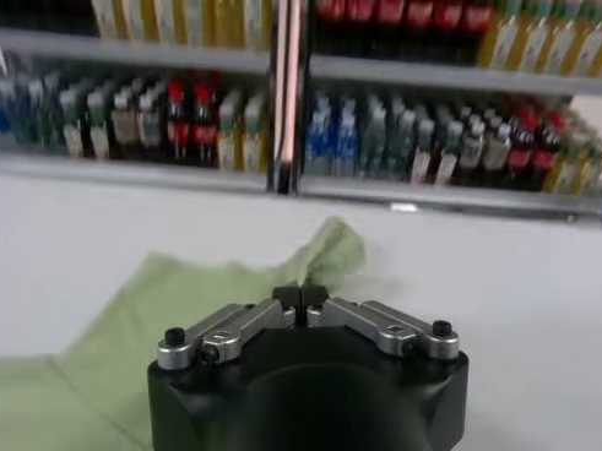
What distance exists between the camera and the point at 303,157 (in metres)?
1.12

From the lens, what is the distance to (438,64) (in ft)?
3.25

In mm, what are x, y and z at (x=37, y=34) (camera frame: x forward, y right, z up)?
(974, -634, 458)

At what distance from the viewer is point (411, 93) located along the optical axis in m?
1.23

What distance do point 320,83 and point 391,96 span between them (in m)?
0.22

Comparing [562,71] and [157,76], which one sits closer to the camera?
[562,71]

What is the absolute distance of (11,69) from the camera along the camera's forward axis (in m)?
1.21

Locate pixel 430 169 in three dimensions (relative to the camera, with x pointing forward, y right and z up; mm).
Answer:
(1145, 374, 160)

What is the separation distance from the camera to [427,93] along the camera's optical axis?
1239 mm

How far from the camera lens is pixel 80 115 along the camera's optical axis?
1.11 meters

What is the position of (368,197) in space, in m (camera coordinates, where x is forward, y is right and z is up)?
(1.126, 0.190, 0.077)

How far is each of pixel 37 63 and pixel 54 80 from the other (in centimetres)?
16.4

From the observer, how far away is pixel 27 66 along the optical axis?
1.22 meters

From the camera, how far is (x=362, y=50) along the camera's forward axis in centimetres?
101.0

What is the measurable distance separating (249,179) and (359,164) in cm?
31.6

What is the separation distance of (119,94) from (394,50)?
75.0 centimetres

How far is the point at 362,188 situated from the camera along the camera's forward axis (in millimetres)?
1122

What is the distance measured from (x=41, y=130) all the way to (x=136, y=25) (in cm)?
41.2

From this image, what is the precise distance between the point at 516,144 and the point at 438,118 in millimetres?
222
